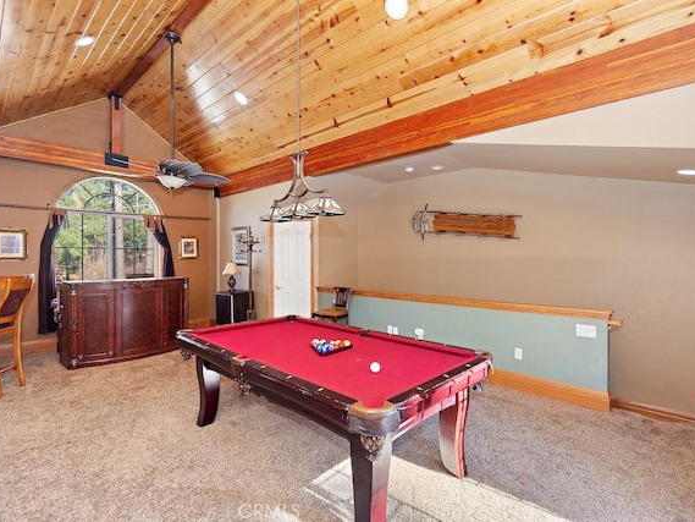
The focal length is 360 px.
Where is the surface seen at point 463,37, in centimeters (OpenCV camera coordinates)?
(94, -180, 288)

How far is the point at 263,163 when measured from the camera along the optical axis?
5.97 meters

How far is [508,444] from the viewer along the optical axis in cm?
271

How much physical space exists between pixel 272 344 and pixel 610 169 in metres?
3.49

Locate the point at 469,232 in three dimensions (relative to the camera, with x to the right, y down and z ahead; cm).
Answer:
(175, -40, 512)

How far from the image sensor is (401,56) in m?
3.30

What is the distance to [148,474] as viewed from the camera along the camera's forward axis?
7.86 feet

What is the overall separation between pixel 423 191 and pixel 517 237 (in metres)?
1.60

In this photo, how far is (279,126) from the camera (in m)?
4.99

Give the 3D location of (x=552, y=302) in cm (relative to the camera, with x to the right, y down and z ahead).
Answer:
(256, 52, 442)

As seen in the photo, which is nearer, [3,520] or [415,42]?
[3,520]

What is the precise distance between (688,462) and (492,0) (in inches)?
138

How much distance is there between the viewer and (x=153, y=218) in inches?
252

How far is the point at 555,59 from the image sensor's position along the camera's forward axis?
2.72 m

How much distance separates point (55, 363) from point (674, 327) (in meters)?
7.32

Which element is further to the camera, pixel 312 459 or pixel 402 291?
pixel 402 291

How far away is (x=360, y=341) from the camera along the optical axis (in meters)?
2.82

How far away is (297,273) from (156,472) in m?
3.56

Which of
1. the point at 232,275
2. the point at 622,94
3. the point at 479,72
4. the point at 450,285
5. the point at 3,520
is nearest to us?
the point at 3,520

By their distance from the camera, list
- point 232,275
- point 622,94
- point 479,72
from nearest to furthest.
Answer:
point 622,94 < point 479,72 < point 232,275

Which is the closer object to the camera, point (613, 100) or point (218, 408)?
point (613, 100)

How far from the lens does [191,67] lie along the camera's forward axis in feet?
15.0

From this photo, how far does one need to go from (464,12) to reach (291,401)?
3.02 metres
